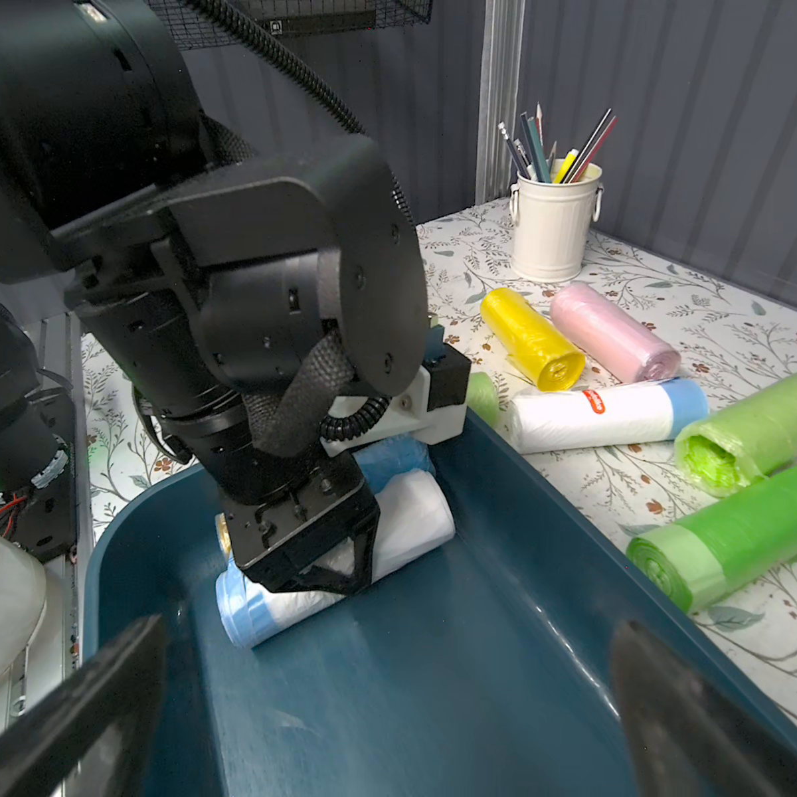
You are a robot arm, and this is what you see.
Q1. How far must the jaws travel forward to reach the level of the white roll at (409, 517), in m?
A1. approximately 0.157 m

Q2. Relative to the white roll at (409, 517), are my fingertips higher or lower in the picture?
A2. lower

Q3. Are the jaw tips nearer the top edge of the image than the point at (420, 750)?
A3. yes

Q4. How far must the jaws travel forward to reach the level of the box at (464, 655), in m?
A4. approximately 0.108 m

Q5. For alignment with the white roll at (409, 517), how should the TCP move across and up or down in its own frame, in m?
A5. right: 0.009 m; down: 0.105 m

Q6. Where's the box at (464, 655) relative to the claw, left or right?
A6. right

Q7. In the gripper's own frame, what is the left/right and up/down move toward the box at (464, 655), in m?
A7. right: 0.041 m; down: 0.157 m

